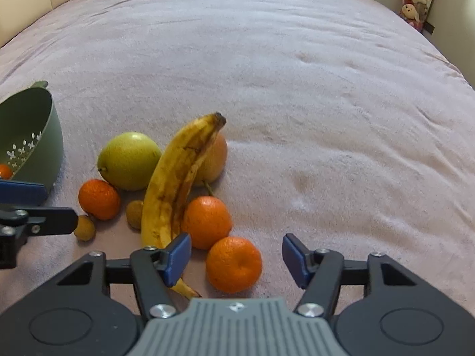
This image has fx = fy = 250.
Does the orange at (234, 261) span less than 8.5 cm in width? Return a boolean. true
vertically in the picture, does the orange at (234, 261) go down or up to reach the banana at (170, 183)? up
